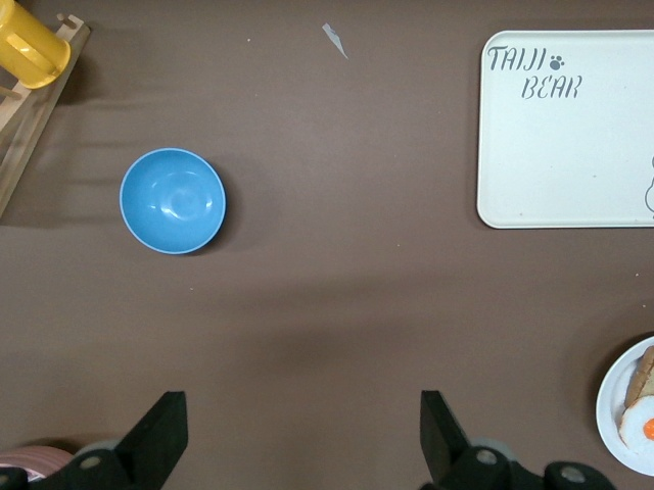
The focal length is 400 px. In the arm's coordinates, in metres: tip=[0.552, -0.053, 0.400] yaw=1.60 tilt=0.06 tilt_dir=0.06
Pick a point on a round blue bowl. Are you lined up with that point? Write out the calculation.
Round blue bowl: at (174, 203)
Going straight down, the gripper lands at: (322, 251)
Offset right in the image ≈ -0.200 m
Offset up in the image ≈ 0.072 m
Image right, in the arm's axes = (cos(yaw), sin(yaw)) = (cos(1.60), sin(1.60)) = (-0.029, 1.000)
Image up, in the arm's axes = (-sin(yaw), cos(yaw)) = (-1.000, -0.029)
Move = offset right × image right + offset up × image up = -0.200 × (-0.029, 1.000) + 0.072 × (-1.000, -0.029) = (-0.066, -0.202) m
Goal = tip + move = (0.552, -0.053) + (-0.066, -0.202) = (0.486, -0.255) m
Distance to move = √((-0.066)² + (-0.202)²) = 0.213 m
Lined up (within 0.02 m)? 0.213 ≥ 0.02, so no
